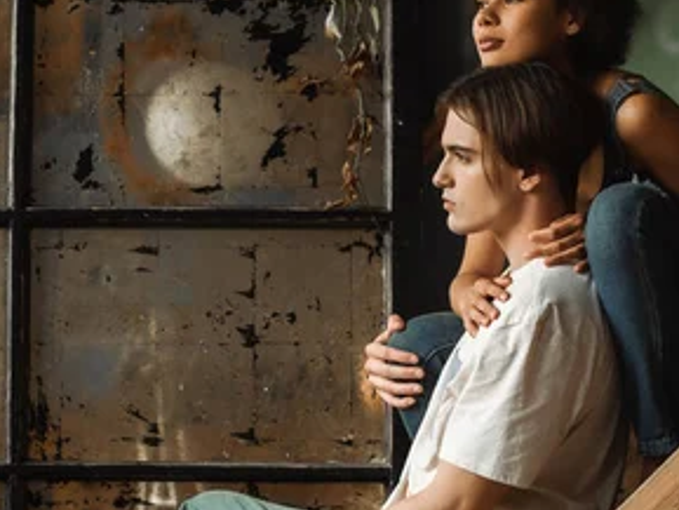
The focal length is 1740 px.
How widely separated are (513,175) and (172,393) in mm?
1323

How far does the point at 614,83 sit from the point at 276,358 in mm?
1181

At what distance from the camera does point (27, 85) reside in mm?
3529

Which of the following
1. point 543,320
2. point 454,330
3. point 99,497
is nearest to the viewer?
point 543,320

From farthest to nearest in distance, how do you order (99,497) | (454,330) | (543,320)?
(99,497) → (454,330) → (543,320)

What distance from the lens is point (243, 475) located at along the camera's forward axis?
11.4ft

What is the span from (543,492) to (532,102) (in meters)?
0.53

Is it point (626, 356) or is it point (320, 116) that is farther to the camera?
point (320, 116)

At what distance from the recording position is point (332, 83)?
3543 millimetres

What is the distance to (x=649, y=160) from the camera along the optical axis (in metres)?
2.48

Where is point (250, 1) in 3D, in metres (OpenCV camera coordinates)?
(-0.18, -0.52, 3.56)

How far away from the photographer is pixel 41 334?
352 centimetres

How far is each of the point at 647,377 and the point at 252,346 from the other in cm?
139

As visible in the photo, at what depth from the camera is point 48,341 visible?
11.5ft

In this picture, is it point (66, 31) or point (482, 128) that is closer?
point (482, 128)

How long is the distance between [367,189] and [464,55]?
365 millimetres

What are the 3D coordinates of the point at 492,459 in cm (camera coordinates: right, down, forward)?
(19, 25, 215)

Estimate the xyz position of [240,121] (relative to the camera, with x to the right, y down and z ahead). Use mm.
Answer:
(-202, -274, 3548)

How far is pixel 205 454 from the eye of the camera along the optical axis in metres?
3.50

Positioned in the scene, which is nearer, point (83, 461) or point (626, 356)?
point (626, 356)

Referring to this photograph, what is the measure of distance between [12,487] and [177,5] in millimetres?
1032

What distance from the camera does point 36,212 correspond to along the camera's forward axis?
11.5ft

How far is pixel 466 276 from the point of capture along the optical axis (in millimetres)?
2748
